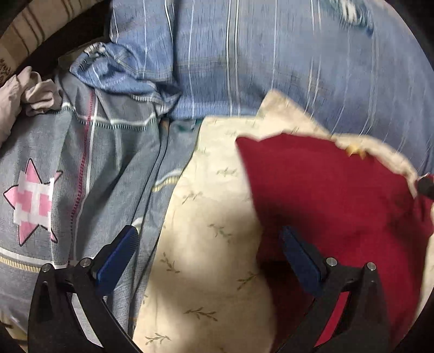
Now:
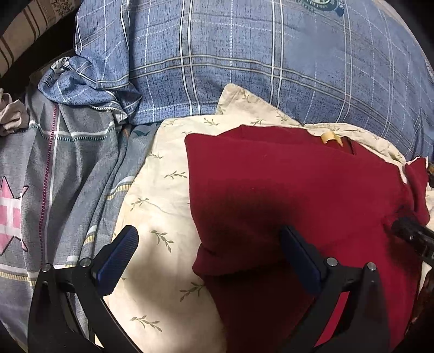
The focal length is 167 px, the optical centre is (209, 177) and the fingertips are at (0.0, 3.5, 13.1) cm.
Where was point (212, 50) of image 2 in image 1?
[257, 55]
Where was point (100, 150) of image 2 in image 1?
[139, 141]
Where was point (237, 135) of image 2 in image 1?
[279, 141]
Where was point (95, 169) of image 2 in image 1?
[135, 159]
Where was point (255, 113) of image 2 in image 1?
[292, 121]
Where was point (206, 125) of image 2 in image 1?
[248, 127]
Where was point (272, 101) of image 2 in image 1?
[306, 111]
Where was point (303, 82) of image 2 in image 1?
[335, 95]
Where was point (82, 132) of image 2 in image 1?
[122, 120]
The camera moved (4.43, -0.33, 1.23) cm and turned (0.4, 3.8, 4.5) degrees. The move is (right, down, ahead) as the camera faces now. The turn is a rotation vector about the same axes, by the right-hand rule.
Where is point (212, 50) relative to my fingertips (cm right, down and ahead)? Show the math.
Match in image 1: (257, 55)
Lens distortion: too large to triangulate
Depth ≈ 21.0 cm
Right of the camera ≈ 0.5 cm
Down from the camera ≈ -20.3 cm
Offset = (right, down, depth) − fingertips = (0.5, -20.3, 21.0) − (0.0, 3.5, 13.1) = (0.5, -23.8, 7.9) cm
Between the fingers? no
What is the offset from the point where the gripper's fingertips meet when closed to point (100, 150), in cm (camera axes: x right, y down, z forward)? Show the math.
Match in image 1: (139, 141)
Lens distortion: too large to triangulate
Depth ≈ 22.2 cm
Right of the camera ≈ -17.2 cm
Down from the camera ≈ -4.2 cm
Offset = (right, down, depth) − fingertips = (-17.2, -4.2, 22.2) − (0.0, 3.5, 13.1) = (-17.2, -7.7, 9.1) cm
Between the fingers? no
